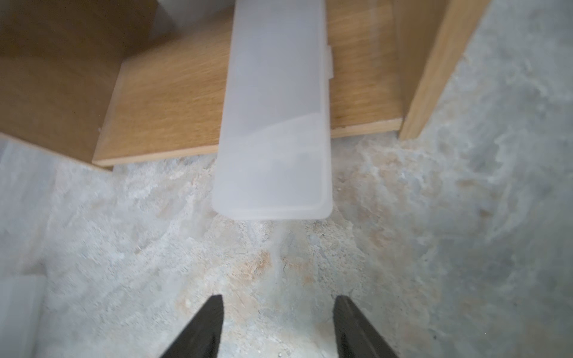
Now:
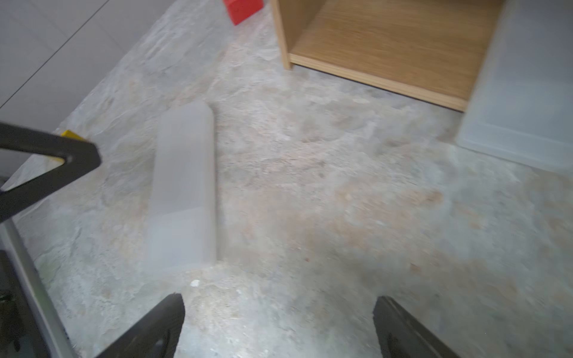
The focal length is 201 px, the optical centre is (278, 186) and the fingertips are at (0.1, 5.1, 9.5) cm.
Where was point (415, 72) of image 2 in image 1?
[196, 129]
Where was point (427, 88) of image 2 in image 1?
[210, 144]
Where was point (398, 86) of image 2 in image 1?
[190, 150]
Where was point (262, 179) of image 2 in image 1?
[108, 323]
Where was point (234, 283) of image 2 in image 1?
out of view
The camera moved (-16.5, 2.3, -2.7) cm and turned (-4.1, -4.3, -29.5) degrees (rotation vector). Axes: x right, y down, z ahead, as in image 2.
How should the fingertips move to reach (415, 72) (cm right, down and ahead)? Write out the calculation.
Match in image 1: (196, 129)
Lens distortion: small
With the camera's turn undone = (196, 129) rotated by (4.1, 4.3, 29.5) degrees = (253, 85)
Parallax in x = 253 - 415 = -162 px
Pixels from centre = 253 - 278 = -25 px
Depth = (focal length · move right - pixels from centre · move ahead) / parallax = (201 · (-16.5) - (-25) · (-2.7)) / (-162) = (-3316.5 - 67.5) / (-162) = -3384 / (-162) = 20.9 cm
Right of the camera ≈ 14.2 cm
Down from the camera ≈ -11.2 cm
From the fingertips = (right, down, depth) - fingertips = (14.2, -11.2, 20.9) - (0.1, 5.1, 9.5) = (14.1, -16.3, 11.4) cm
Between the fingers? no
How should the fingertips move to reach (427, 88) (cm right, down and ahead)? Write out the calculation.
Match in image 1: (210, 144)
Lens distortion: small
With the camera's turn undone = (210, 144) rotated by (4.1, 4.3, 29.5) degrees = (257, 106)
Parallax in x = 257 - 427 = -170 px
Pixels from centre = 257 - 278 = -21 px
Depth = (focal length · move right - pixels from centre · move ahead) / parallax = (201 · (-16.5) - (-21) · (-2.7)) / (-170) = (-3316.5 - 56.7) / (-170) = -3373.2 / (-170) = 19.8 cm
Right of the camera ≈ 14.7 cm
Down from the camera ≈ -9.1 cm
From the fingertips = (right, down, depth) - fingertips = (14.7, -9.1, 19.8) - (0.1, 5.1, 9.5) = (14.6, -14.2, 10.3) cm
Between the fingers? no
